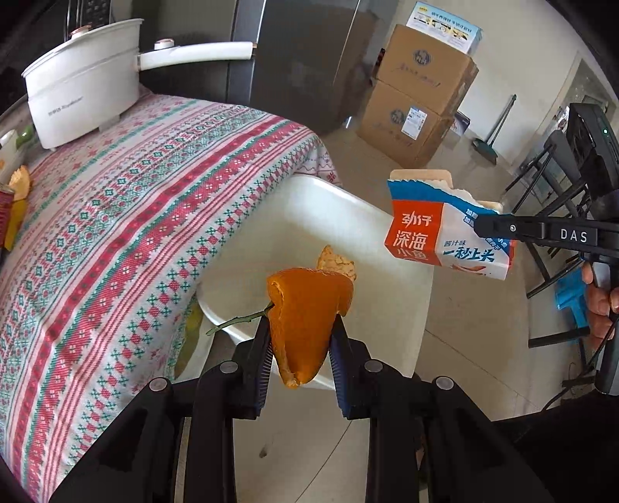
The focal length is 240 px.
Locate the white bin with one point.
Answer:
(387, 232)

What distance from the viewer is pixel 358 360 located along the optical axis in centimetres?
8.2

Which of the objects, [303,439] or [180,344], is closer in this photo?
[180,344]

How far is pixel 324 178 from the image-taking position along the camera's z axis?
34.0 centimetres

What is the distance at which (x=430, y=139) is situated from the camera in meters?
0.822

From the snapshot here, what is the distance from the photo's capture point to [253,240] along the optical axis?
27.7 cm

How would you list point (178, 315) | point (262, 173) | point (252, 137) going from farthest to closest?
1. point (252, 137)
2. point (262, 173)
3. point (178, 315)

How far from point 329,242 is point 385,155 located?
80.4 centimetres

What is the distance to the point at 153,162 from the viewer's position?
0.201 m

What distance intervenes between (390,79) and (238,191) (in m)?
0.974

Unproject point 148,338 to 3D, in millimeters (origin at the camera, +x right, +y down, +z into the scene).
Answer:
(-97, 49, 121)

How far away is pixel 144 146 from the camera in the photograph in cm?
21.5

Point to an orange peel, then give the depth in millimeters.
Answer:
[306,310], 106 millimeters

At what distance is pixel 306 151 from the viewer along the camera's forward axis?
0.872 feet

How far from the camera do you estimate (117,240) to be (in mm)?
145

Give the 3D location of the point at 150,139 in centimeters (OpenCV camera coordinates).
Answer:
(-19.2, -15.3, 22.5)

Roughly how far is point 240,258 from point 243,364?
188 millimetres

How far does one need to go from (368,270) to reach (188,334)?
272 mm

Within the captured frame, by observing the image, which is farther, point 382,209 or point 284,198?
point 382,209
